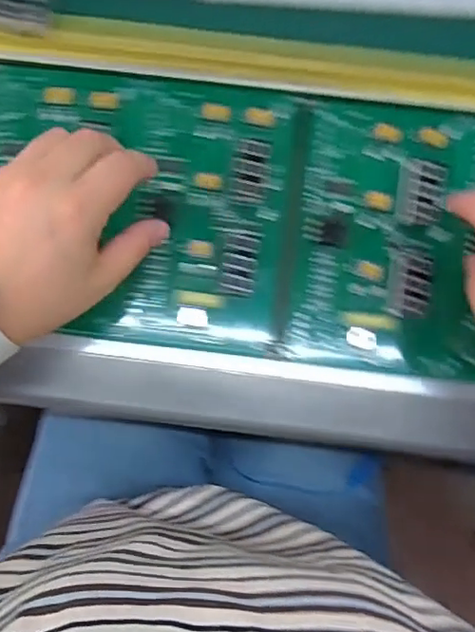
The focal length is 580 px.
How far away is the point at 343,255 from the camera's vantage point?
0.399 meters

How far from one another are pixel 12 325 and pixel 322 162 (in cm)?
23.1

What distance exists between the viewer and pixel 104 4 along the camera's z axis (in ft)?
1.366

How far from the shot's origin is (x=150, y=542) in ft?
1.050

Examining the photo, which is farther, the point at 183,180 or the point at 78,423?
the point at 78,423

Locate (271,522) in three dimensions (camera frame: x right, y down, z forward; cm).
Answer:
(2.1, 14.0, 38.3)

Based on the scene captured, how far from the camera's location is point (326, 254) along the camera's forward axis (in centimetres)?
39.8

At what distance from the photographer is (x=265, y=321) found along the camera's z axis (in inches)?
15.30

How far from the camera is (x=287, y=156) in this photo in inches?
15.70

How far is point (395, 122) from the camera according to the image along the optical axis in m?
0.409

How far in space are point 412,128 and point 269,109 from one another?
0.092m

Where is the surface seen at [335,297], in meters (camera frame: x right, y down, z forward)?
(0.061, -0.009, 0.397)

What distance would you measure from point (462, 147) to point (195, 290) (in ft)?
0.627

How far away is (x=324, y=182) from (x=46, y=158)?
18.9 cm

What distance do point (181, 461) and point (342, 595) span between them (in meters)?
0.300

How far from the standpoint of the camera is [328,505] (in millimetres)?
556

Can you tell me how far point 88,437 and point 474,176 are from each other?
0.382 metres

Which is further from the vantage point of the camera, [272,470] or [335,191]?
[272,470]

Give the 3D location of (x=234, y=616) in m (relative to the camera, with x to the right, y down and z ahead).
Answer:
(-0.002, 0.140, 0.258)

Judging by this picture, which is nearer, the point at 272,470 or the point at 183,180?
the point at 183,180

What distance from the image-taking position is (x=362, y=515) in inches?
21.81
